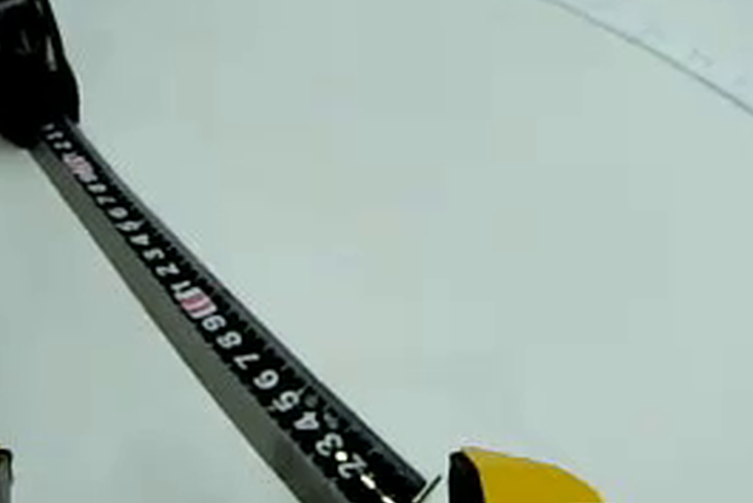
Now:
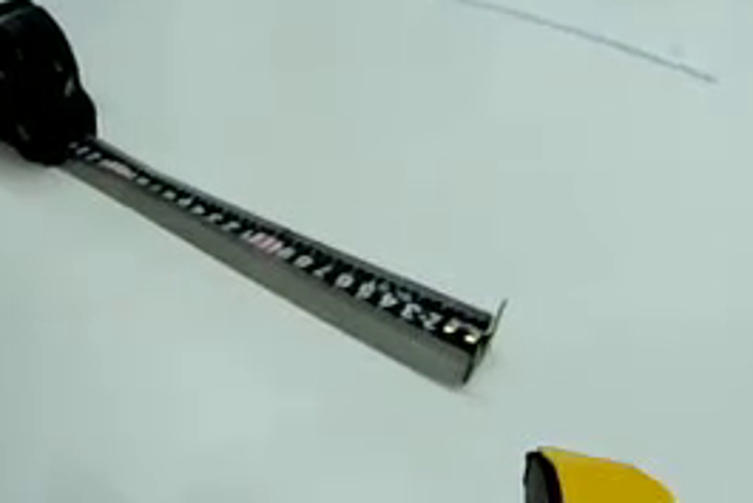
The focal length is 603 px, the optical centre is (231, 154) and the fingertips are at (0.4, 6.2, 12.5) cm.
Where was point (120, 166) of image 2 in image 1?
[84, 163]
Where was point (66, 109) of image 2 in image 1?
[47, 85]
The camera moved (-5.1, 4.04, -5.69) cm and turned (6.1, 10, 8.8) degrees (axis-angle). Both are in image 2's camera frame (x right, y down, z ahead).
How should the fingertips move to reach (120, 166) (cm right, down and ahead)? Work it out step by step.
In image 1: (84, 163)
Lens distortion: small
Without the rotation = (84, 163) rotated by (-6.1, -10, -8.8) degrees = (-27, 263)
Parallax in x = -27 - 120 = -147 px
Pixels from centre = -27 - 231 = -258 px
Depth = (focal length · move right - pixels from centre · move ahead) / parallax = (603 · (-5.1) - (-258) · (-5.69)) / (-147) = (-3075.3 - 1468.02) / (-147) = -4543.32 / (-147) = 30.9 cm
Right of the camera = (x - centre x) · depth / focal length = (120 - 231) · 30.9 / 603 = -5.7 cm
Down from the camera = (y - centre y) · depth / focal length = (166 - 154) · 30.9 / 603 = 0.6 cm
From the fingertips = (right, down, depth) - fingertips = (-5.7, 0.6, 30.9) - (0.4, 6.2, 12.5) = (-6.1, -5.6, 18.4) cm
Between the fingers? no
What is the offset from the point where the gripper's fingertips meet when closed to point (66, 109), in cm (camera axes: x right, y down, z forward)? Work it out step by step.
In image 1: (47, 85)
Lens distortion: small
Without the rotation = (47, 85) rotated by (-6.1, -10, -8.8) degrees = (-79, 186)
Parallax in x = -79 - 66 = -145 px
Pixels from centre = -79 - 231 = -310 px
Depth = (focal length · move right - pixels from centre · move ahead) / parallax = (603 · (-5.1) - (-310) · (-5.69)) / (-145) = (-3075.3 - 1763.9) / (-145) = -4839.2 / (-145) = 33.4 cm
Right of the camera ≈ -9.4 cm
Down from the camera ≈ -2.6 cm
From the fingertips = (right, down, depth) - fingertips = (-9.4, -2.6, 33.4) - (0.4, 6.2, 12.5) = (-9.8, -8.8, 20.9) cm
Between the fingers? no
